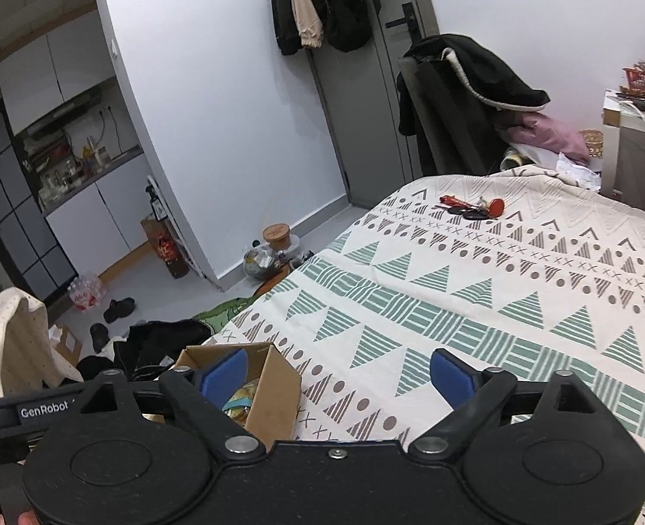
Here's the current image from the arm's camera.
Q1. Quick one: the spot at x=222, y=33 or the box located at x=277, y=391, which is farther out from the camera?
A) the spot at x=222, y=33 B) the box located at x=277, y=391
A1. A

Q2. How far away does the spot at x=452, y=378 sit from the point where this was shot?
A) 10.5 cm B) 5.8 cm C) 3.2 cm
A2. A

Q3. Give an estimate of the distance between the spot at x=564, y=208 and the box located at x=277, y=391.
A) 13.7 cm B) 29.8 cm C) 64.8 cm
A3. C

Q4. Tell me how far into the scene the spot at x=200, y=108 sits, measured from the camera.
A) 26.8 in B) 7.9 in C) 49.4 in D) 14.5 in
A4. C

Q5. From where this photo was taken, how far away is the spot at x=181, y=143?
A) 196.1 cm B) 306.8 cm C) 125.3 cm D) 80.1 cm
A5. C

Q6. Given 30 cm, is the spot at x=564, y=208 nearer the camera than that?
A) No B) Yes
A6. A

